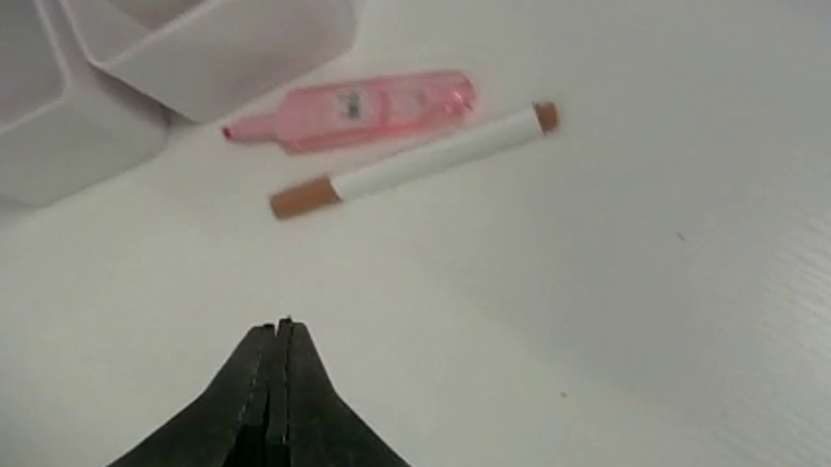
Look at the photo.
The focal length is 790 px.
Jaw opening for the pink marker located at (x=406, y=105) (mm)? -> The estimated width of the pink marker located at (x=406, y=105) is 26 mm.
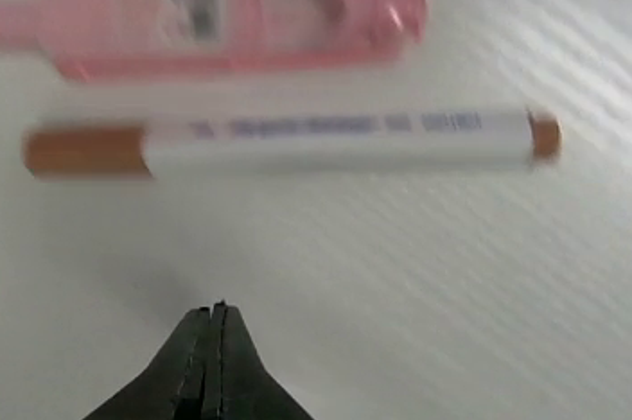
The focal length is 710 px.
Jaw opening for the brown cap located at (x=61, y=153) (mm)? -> The estimated width of the brown cap located at (x=61, y=153) is 11 mm.
